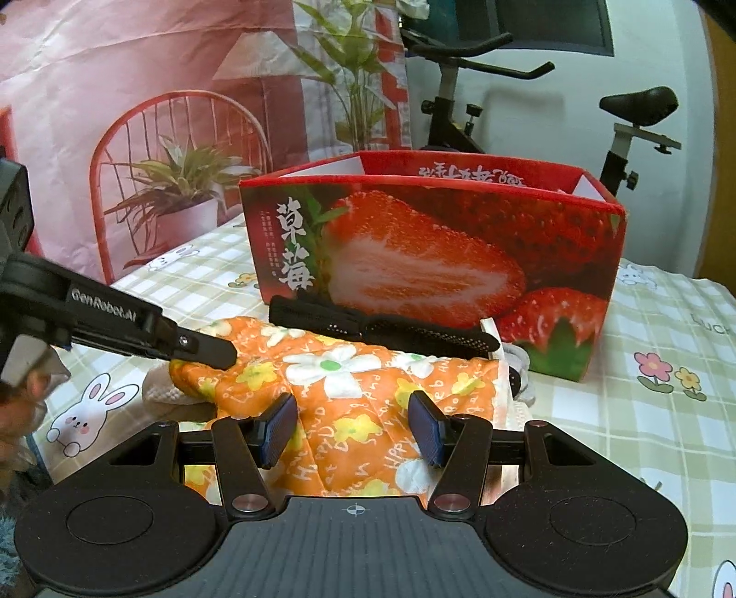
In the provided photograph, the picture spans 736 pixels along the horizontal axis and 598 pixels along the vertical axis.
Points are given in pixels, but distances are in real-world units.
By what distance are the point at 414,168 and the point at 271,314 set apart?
280mm

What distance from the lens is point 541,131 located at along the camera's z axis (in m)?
0.971

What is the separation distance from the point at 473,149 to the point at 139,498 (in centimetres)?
117.1

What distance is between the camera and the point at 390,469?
0.120 metres

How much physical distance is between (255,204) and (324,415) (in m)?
0.218

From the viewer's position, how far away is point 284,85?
659 mm

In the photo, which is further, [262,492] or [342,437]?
[342,437]

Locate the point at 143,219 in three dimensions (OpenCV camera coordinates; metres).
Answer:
(-0.415, -0.205, 0.574)

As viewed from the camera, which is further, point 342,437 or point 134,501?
point 342,437

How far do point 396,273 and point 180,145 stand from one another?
0.590 meters

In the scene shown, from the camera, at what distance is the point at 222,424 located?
90mm

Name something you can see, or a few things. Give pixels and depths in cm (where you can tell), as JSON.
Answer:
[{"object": "box", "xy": [437, 258], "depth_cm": 22.3}, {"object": "black glove", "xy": [382, 326], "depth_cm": 24.3}, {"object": "exercise bike", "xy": [634, 119]}, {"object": "cloth", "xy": [359, 391], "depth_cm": 15.1}]

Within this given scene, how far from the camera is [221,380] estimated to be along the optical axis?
0.183m

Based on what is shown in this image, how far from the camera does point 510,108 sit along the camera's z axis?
101.7 centimetres

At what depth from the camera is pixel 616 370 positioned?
21.0cm

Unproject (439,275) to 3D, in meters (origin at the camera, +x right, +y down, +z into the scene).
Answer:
(0.060, -0.031, 0.229)

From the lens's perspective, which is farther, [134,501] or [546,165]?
[546,165]

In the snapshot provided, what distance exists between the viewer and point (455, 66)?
842mm
